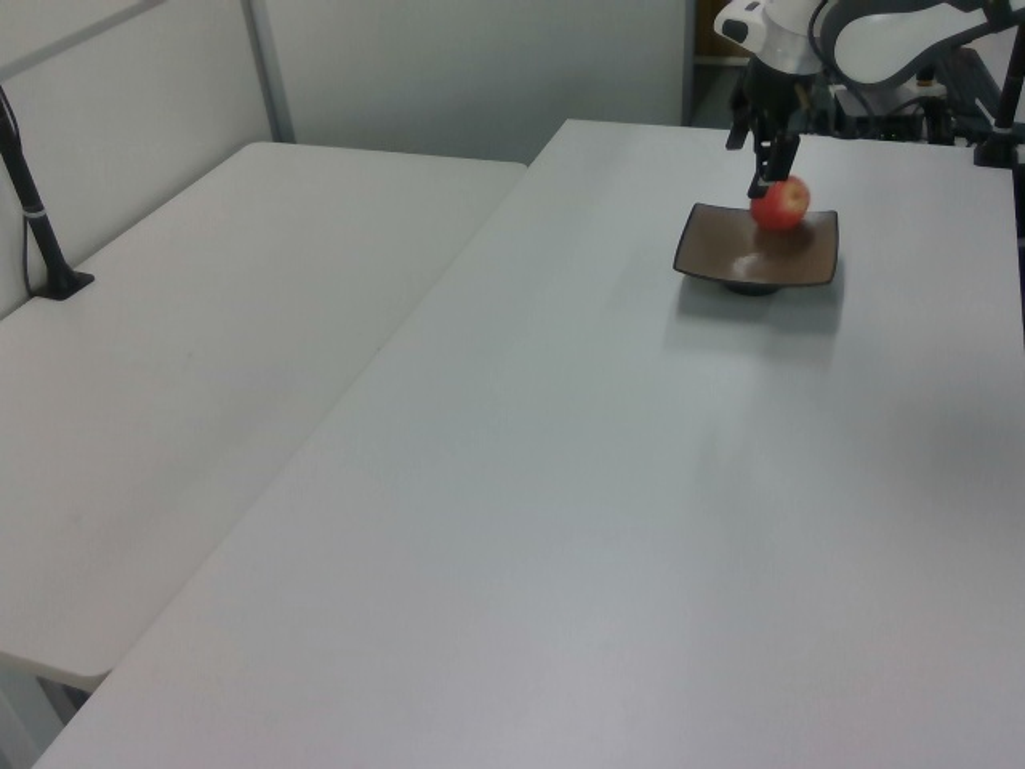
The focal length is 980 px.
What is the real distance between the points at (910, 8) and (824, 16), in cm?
14.1
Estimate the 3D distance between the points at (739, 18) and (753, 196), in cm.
21.6
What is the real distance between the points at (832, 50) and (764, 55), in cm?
13.7
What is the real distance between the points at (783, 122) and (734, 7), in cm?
14.1
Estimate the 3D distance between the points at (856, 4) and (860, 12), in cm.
1.0
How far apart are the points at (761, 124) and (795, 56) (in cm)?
10.8
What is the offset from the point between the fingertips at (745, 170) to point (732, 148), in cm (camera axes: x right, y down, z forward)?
-1.1, -3.4, 2.4
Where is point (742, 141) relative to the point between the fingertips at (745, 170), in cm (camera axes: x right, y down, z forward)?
0.0, -4.1, 1.8
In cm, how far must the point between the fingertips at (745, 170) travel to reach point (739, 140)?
4.5
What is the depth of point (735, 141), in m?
1.253
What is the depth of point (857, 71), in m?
0.941
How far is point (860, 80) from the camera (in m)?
0.949
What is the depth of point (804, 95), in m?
1.115
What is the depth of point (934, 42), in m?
0.904
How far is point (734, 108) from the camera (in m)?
1.233
